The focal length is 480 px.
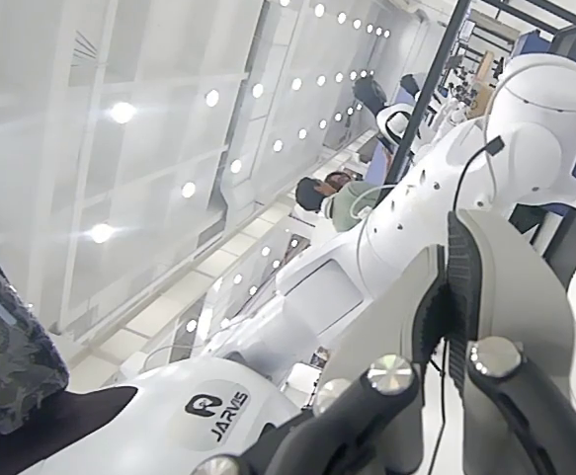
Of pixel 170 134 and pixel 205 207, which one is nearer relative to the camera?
pixel 170 134

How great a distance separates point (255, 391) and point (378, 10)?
22.426 feet

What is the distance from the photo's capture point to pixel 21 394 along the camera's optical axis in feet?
1.74

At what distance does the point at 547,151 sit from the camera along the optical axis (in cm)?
30.8

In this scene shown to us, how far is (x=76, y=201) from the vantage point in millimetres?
4971

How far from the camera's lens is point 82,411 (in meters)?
0.55

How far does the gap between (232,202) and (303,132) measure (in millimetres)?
1395

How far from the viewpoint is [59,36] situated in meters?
4.18

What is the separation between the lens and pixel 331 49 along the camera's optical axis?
6530mm

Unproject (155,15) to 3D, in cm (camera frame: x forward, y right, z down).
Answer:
(489.1, -122.6, -208.9)

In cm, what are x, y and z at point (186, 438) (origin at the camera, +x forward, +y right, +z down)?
(48.8, -9.7, 19.6)

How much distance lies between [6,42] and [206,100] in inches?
96.45

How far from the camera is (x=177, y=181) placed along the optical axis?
618.1 centimetres

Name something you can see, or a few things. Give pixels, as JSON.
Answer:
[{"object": "zip tie", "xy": [444, 410]}]

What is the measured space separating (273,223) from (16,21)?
12.500 feet

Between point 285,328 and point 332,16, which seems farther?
point 332,16

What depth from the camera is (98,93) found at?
15.344ft

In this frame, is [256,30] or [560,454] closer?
[560,454]
